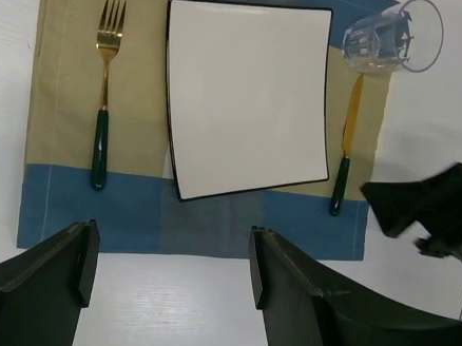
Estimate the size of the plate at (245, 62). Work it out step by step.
Actual size ~ 21.4 cm
Edge pixels: (245, 189), (250, 4)
Size in pixels = sqrt((250 - 245)**2 + (189 - 4)**2) = 185 px
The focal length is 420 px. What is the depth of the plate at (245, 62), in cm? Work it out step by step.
Depth = focal length * actual size / size in pixels = 420 * 21.4 / 185 = 48.6 cm
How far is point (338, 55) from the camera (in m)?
0.54
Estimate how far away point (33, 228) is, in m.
0.42
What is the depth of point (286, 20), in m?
0.49
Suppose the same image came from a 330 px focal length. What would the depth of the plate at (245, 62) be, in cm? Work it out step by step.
Depth = focal length * actual size / size in pixels = 330 * 21.4 / 185 = 38.2 cm
